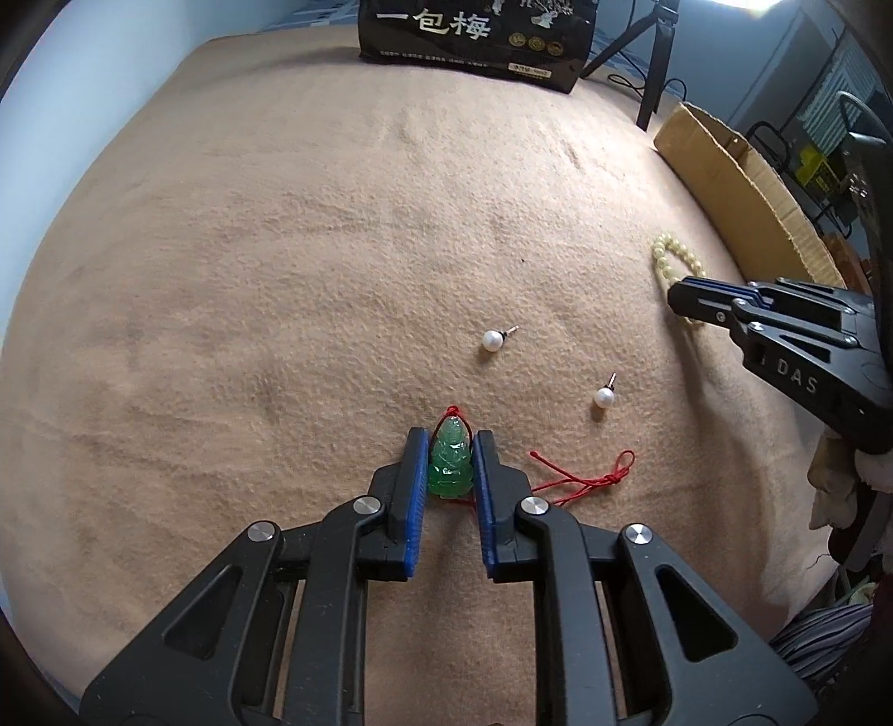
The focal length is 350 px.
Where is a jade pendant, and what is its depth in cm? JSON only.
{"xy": [449, 468], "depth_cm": 11.0}
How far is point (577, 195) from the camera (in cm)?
19.3
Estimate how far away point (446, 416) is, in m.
0.13
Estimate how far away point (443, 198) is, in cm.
17.1
